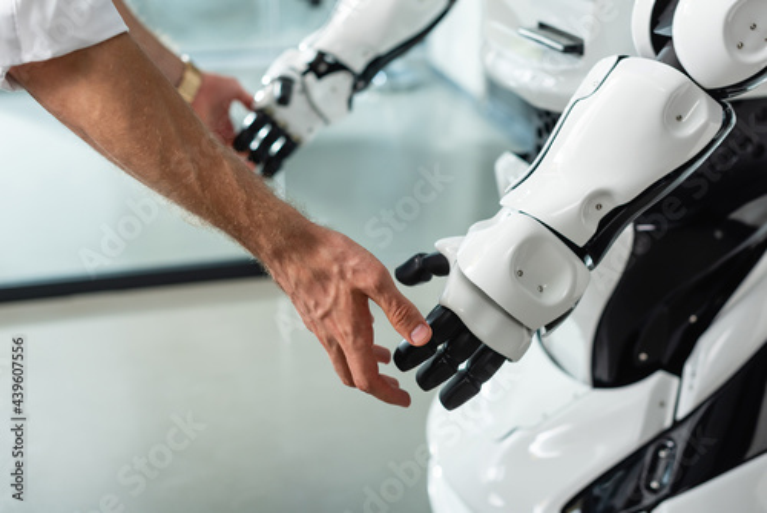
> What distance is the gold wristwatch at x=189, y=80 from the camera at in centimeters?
159.6cm
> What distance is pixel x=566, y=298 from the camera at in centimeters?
117.4cm
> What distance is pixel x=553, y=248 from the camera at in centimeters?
116.6cm
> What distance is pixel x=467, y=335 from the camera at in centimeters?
118.3cm
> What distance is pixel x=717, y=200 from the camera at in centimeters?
136.1cm
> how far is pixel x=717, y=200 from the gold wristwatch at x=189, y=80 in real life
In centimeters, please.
58.7cm
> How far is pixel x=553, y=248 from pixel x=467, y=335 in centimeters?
9.9cm
